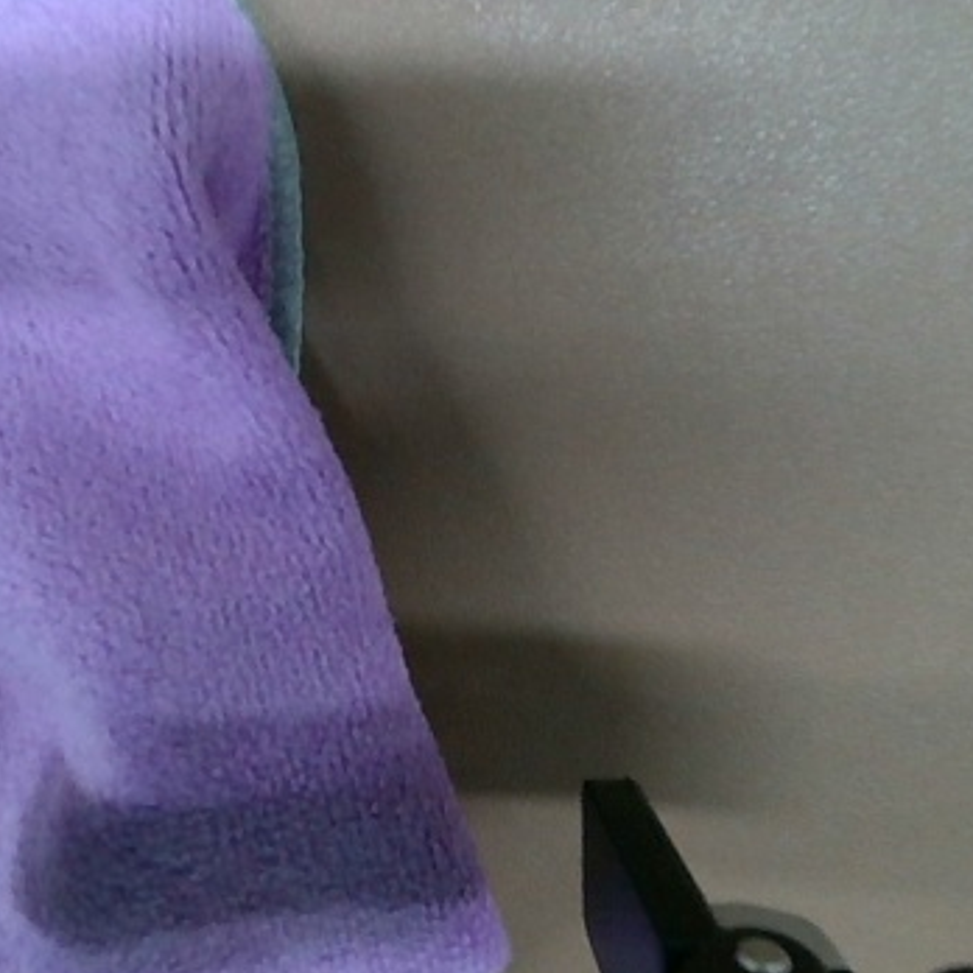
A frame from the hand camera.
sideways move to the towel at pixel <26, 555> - Left by 3.3 centimeters
